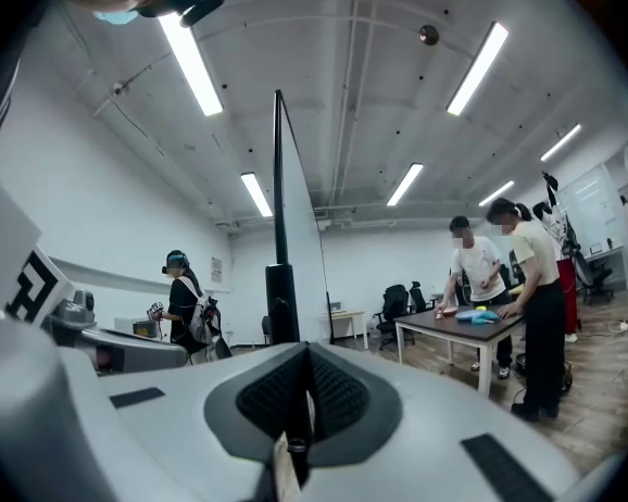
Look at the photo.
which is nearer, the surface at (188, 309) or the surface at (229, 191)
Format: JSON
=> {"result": "surface at (188, 309)"}
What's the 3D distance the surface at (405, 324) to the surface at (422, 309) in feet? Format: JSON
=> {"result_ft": 8.4}
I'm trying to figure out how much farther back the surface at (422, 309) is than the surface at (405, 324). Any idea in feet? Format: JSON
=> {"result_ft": 6.2}
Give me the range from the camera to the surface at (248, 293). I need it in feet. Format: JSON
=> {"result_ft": 12.5}
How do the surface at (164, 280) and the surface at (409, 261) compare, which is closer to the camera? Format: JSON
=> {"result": "surface at (164, 280)"}
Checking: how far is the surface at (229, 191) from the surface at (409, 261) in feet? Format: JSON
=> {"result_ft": 14.6}
